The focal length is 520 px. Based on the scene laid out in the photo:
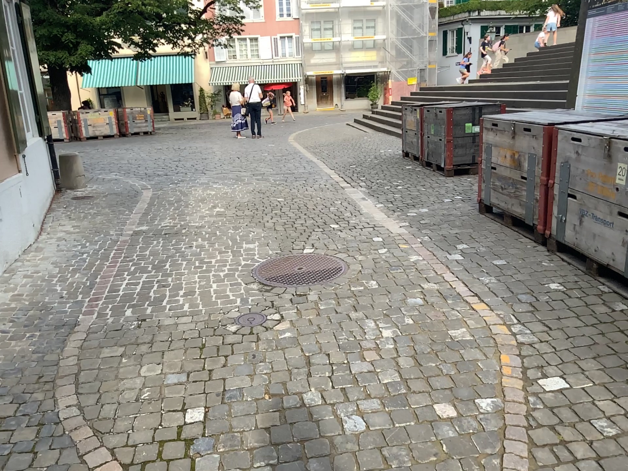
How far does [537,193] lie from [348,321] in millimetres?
2102

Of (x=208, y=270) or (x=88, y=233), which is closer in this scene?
(x=208, y=270)

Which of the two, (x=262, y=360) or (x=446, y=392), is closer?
(x=446, y=392)

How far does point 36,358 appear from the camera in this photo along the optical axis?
277cm

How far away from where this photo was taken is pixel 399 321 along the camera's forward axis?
3.02 m

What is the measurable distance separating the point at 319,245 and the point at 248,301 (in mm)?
1183

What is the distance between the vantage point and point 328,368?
2.60m

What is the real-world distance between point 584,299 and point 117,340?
2.77 meters

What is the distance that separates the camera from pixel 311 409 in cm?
228

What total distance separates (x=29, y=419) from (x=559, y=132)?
3.72m

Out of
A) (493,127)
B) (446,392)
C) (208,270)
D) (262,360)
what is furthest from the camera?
(493,127)

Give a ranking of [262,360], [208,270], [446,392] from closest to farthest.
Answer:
1. [446,392]
2. [262,360]
3. [208,270]

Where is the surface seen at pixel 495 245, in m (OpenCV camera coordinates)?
(1.51, 0.08, 4.21)

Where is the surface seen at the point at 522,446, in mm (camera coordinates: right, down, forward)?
(822, 810, 2006)

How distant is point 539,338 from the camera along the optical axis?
2752 mm

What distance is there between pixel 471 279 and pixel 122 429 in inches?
93.6

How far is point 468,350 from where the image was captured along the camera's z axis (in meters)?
2.68

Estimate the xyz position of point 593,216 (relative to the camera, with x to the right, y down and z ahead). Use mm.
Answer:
(1867, -130, 3420)

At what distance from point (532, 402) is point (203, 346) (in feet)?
5.44

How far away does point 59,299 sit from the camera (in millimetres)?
3510

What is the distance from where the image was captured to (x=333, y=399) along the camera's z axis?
7.68ft

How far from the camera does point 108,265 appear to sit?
4.12m

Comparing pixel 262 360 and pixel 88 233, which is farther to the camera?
pixel 88 233
